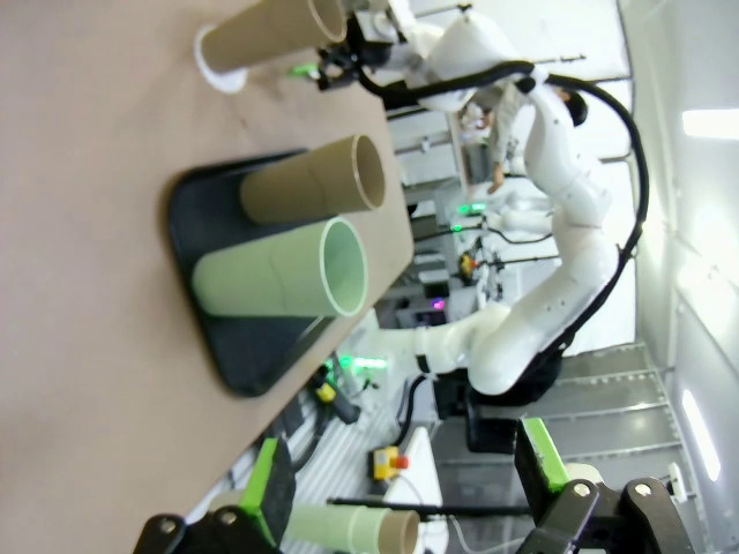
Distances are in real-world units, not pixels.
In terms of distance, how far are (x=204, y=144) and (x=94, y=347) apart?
0.829 feet

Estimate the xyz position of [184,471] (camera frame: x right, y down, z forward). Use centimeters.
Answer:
(-18.3, 18.4, 35.9)

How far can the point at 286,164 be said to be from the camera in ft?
1.466

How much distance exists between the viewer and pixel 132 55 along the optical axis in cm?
32.8

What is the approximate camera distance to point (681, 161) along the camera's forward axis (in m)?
3.030

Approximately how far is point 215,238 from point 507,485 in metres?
3.374

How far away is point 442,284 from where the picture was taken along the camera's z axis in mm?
2552

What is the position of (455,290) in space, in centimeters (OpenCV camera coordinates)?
(52.6, 3.6, 256.5)

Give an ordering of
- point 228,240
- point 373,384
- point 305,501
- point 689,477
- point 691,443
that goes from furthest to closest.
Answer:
point 691,443 > point 689,477 > point 373,384 > point 305,501 > point 228,240

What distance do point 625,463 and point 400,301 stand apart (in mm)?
2303

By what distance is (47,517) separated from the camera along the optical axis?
8.49 inches

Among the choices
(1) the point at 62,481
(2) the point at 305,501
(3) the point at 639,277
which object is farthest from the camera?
(3) the point at 639,277

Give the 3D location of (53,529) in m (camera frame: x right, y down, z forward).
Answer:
(-0.246, 0.190, 0.217)

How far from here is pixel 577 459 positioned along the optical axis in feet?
9.955

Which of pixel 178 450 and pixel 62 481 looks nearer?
pixel 62 481

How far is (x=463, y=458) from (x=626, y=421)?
5.085 feet

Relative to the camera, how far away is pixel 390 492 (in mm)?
1030

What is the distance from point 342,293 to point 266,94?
33.5 cm

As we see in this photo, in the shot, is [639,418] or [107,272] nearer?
[107,272]

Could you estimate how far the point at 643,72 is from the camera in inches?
117.52

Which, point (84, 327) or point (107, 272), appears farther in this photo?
point (107, 272)

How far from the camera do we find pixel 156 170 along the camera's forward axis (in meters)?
0.365

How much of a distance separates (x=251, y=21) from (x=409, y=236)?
72.9 cm
